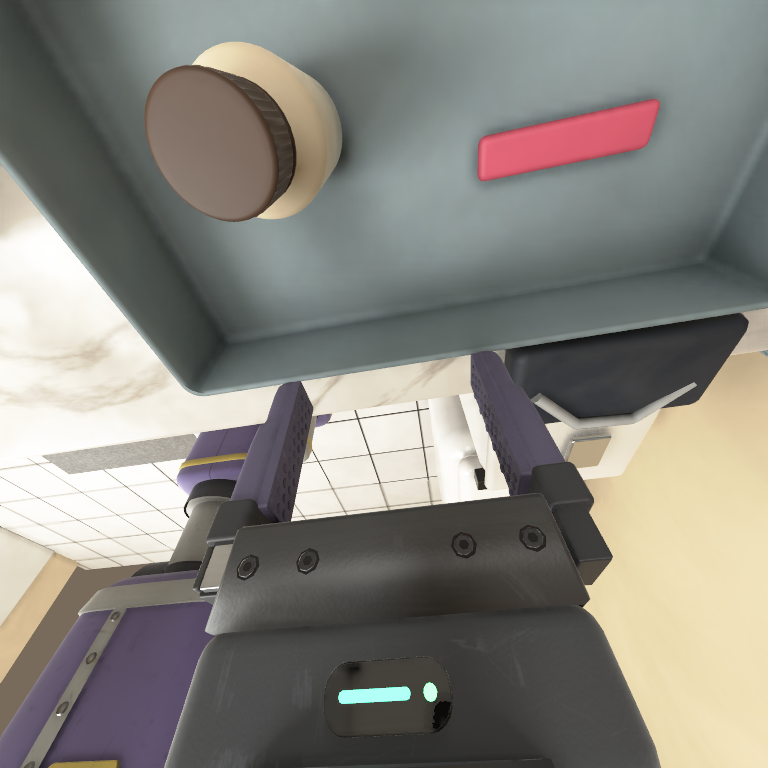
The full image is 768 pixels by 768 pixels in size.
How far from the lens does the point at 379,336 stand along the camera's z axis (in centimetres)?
16.5

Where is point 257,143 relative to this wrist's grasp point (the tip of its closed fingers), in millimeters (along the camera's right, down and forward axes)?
(-25, -44, -73)

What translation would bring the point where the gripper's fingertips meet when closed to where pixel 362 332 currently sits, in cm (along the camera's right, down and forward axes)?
(-1.3, -2.8, 4.1)

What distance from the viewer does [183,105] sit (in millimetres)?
54

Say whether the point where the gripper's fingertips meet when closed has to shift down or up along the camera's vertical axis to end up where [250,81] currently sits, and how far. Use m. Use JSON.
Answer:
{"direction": "up", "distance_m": 0.063}

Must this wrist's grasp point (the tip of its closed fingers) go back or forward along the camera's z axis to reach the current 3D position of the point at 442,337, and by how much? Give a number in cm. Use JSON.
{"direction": "forward", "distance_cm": 2.4}

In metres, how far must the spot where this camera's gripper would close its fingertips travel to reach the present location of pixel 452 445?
0.803

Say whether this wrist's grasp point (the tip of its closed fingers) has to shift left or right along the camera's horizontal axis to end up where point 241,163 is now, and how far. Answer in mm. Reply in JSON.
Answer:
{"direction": "left", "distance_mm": 29}

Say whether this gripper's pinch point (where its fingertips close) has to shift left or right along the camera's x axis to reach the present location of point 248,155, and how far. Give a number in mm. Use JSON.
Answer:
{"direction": "left", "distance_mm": 27}

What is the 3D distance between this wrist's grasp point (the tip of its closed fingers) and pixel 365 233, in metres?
0.077

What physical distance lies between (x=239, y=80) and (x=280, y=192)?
0.062 ft

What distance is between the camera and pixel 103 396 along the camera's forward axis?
22.2 centimetres

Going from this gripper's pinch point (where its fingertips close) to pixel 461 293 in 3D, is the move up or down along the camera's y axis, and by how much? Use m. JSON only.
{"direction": "up", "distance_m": 0.050}

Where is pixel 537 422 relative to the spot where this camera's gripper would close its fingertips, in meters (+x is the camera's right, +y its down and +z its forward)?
(0.044, 0.012, -0.040)

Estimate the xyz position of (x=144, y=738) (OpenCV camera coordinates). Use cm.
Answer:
(-20.6, 30.5, 26.7)

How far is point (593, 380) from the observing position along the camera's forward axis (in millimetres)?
192

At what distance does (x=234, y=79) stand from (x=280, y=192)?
19mm

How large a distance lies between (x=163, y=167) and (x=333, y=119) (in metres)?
0.067

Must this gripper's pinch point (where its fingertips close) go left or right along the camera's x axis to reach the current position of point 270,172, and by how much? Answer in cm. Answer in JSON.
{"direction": "left", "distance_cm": 2.3}

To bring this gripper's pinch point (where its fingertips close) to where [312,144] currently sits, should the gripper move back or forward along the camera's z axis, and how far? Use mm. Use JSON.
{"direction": "back", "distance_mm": 53}
